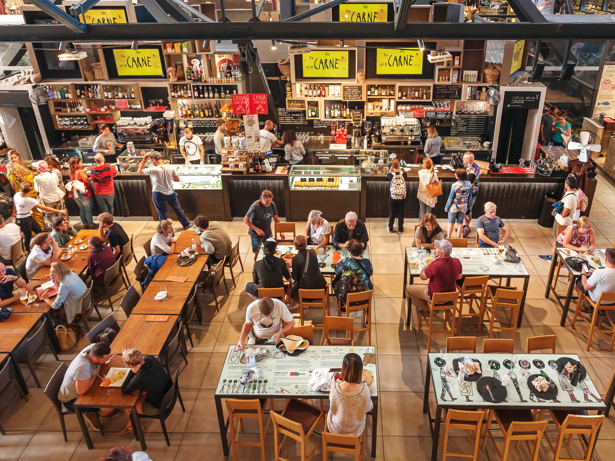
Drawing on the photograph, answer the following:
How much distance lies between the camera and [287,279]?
21.6ft

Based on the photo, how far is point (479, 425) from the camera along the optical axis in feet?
14.1

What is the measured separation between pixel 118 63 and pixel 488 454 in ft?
35.6

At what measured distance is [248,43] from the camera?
21.7 feet

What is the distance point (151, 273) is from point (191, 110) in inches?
223

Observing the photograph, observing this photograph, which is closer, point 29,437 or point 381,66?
point 29,437

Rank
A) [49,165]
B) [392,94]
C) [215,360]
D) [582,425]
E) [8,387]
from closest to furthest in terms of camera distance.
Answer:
[582,425] < [8,387] < [215,360] < [49,165] < [392,94]

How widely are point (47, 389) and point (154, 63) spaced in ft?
27.2

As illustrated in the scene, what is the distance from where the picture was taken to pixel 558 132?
11.6 m

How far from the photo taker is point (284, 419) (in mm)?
4262

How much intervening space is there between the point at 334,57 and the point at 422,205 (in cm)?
404

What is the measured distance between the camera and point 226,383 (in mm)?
4822

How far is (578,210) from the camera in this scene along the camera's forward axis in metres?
7.62

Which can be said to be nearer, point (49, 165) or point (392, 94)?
point (49, 165)

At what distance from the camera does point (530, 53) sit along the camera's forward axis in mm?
11809

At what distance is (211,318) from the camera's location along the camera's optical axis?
23.3ft

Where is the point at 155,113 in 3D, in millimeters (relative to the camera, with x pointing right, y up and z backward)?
(-3812, 2934, -12049)

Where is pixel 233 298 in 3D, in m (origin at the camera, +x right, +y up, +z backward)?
(-1.17, -1.07, -7.55)

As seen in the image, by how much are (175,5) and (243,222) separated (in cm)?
494

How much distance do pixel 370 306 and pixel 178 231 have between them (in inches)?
191

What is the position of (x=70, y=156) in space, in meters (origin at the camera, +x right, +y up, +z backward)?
(-5.65, 1.76, -11.47)

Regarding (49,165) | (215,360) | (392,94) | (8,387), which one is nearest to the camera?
(8,387)

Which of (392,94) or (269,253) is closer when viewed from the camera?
(269,253)
